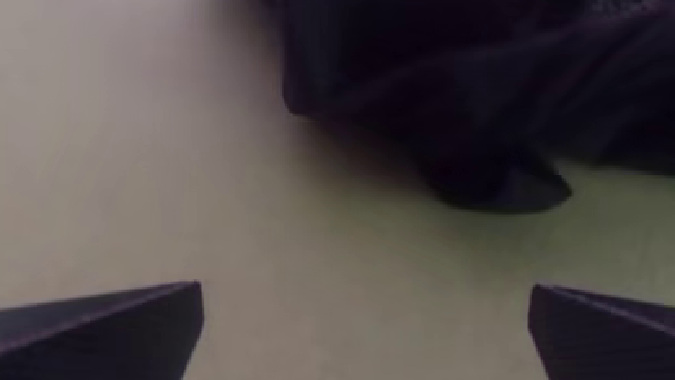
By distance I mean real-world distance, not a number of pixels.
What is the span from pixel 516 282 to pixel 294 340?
0.318 ft

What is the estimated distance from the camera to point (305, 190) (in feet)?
0.830

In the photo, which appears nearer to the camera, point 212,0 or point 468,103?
point 468,103

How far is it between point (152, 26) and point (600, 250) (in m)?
0.264

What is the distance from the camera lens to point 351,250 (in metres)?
0.240

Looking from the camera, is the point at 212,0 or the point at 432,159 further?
the point at 212,0

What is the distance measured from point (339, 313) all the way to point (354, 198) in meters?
0.053

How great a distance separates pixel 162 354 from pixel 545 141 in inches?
8.02

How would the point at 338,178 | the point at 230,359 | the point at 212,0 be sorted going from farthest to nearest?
1. the point at 212,0
2. the point at 338,178
3. the point at 230,359

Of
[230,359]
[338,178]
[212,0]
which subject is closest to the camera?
[230,359]

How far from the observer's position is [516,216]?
0.809 feet

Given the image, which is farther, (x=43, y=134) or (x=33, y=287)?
(x=43, y=134)

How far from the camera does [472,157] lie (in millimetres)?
239

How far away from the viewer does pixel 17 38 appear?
29.9 centimetres

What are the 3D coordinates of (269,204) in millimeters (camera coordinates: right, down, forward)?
(-30, 7, 250)

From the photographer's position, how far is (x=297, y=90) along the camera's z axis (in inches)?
9.14

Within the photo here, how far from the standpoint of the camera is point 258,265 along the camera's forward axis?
23.7 cm

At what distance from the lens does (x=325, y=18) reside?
0.712 ft

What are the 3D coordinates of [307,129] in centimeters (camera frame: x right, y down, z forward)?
(-1.4, -2.9, 26.8)

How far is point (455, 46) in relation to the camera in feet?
0.753

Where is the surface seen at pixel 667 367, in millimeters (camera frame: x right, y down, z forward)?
(41, 23, 60)

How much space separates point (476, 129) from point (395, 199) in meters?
0.049

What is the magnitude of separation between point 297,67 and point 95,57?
0.138 meters
